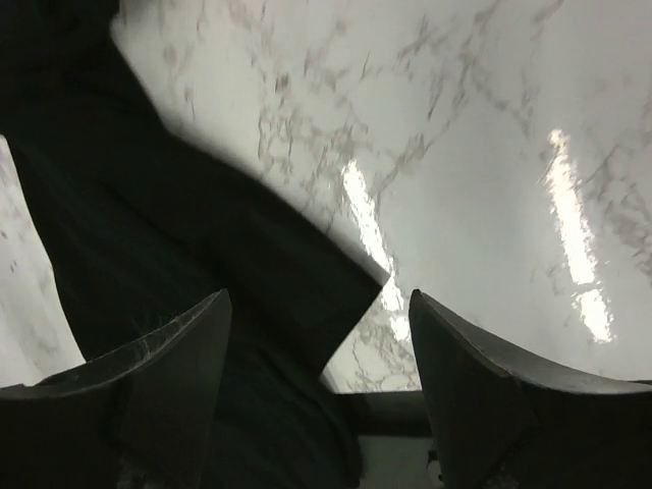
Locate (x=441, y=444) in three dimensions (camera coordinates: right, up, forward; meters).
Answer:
(0.032, -0.055, 0.109)

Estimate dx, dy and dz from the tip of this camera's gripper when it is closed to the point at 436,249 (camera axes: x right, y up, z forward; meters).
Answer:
(0.072, 0.018, 0.098)

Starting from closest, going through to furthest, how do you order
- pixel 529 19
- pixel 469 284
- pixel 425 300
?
1. pixel 425 300
2. pixel 529 19
3. pixel 469 284

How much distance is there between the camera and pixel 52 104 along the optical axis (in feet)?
0.950

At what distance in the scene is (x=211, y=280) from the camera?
0.998 feet

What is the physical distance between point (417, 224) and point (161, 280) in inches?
8.19

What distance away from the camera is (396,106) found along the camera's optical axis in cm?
23.3

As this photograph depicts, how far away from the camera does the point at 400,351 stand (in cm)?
27.8

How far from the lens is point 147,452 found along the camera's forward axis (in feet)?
0.256

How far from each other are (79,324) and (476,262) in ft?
1.219

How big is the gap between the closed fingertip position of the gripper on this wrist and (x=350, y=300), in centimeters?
12.8

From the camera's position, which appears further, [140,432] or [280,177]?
[280,177]

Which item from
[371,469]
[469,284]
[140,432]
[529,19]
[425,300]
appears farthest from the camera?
[371,469]

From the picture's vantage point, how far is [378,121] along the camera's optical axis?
9.42 inches

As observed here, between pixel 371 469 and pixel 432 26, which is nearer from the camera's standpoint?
pixel 432 26

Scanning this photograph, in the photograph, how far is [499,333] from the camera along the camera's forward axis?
0.805 feet

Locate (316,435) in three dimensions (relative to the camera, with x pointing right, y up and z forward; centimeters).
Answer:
(-0.6, -15.6, 32.5)

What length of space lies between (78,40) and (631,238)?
357 mm

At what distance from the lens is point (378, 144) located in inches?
9.57

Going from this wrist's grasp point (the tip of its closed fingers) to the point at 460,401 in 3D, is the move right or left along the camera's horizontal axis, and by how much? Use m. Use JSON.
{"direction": "right", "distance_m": 0.034}

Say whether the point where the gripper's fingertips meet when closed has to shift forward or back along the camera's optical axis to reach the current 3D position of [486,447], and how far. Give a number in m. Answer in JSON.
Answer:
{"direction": "back", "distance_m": 0.069}

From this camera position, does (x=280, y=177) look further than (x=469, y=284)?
Yes

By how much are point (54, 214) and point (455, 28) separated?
0.343 m

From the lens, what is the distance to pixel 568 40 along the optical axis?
0.626 feet

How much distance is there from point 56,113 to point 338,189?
217 millimetres

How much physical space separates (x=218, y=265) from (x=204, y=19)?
0.172 m

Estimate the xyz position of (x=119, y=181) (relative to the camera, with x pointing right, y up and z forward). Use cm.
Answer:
(-15.4, 4.8, 29.7)
